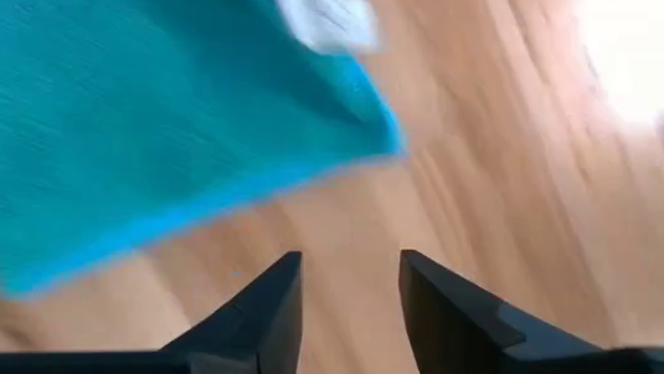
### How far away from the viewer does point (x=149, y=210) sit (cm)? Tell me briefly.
Seen from the camera, point (x=149, y=210) lies at a depth of 14.1 centimeters.

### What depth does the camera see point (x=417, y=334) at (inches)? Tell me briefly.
The distance between the lens and point (x=417, y=334) is 3.6 inches.

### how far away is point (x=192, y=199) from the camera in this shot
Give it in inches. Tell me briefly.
The estimated depth of point (x=192, y=199) from the camera is 5.7 inches.

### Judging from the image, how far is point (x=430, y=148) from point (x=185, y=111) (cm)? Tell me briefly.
A straight line from point (x=430, y=148) to point (x=185, y=111) would be 9.6 centimeters long.

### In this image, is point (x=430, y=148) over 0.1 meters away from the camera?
Yes.

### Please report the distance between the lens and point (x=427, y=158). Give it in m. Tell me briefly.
Point (x=427, y=158) sits 0.167 meters from the camera.

